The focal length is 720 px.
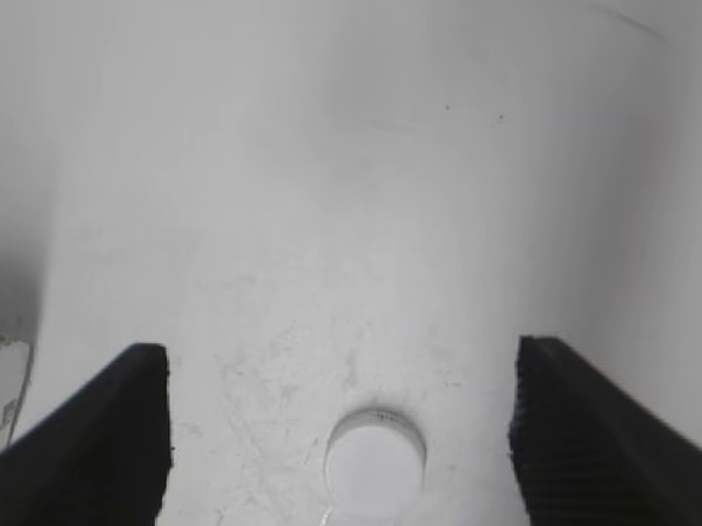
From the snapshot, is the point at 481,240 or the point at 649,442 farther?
the point at 481,240

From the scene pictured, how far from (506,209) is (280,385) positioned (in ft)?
0.367

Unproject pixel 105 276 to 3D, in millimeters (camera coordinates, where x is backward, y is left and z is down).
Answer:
(-286, 97, 5)

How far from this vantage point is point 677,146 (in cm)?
25.3

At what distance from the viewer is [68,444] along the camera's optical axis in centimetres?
8.7

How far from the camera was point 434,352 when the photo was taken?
0.926ft

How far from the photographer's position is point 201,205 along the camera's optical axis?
0.276 meters

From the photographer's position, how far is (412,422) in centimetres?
29.1

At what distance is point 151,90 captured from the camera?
26.8cm

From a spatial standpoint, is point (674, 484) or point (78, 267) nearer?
point (674, 484)

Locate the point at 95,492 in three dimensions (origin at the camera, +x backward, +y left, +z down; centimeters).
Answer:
(-9.0, 3.1, 2.8)

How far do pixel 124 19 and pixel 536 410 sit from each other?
0.718 ft

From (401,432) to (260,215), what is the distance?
100 millimetres

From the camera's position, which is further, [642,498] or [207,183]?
[207,183]

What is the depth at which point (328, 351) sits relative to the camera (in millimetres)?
286

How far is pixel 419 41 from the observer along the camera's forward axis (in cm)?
25.4

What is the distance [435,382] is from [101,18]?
0.609ft

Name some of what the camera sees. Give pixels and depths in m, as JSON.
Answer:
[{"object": "small round white plastic cap", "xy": [375, 463], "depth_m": 0.283}]
